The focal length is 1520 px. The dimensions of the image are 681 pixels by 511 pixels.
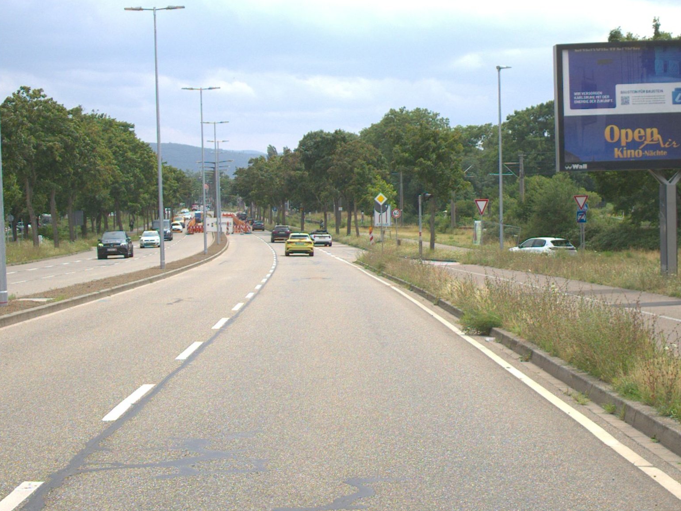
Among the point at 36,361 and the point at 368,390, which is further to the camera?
the point at 36,361

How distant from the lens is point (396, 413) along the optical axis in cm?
1246

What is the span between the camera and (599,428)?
11.6 metres

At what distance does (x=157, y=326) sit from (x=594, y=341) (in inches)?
378

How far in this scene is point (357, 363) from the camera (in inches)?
671

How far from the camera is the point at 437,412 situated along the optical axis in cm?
1255

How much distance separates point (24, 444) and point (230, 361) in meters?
6.80

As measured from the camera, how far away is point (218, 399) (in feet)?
43.9

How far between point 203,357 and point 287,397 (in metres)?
4.19

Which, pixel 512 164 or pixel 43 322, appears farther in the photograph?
pixel 512 164

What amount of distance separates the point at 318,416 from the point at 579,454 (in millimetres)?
2657

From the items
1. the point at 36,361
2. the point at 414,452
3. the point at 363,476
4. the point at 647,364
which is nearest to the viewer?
the point at 363,476

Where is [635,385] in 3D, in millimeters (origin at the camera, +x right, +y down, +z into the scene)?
(2516, 1099, 12961)

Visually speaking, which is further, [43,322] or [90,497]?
[43,322]

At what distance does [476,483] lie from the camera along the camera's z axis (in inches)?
359

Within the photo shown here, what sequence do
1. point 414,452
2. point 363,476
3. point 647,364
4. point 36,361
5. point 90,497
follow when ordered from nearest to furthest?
point 90,497 → point 363,476 → point 414,452 → point 647,364 → point 36,361

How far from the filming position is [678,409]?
11.5 metres

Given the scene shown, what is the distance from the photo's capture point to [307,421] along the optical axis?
39.2 feet

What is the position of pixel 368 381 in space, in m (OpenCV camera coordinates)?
(0.28, 1.25, 15.13)

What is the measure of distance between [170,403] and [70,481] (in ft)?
12.8

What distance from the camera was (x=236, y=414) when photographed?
1235 centimetres

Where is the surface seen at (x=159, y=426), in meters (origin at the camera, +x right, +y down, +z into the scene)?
(-1.38, 1.30, 11.57)

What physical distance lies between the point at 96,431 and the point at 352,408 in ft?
8.09
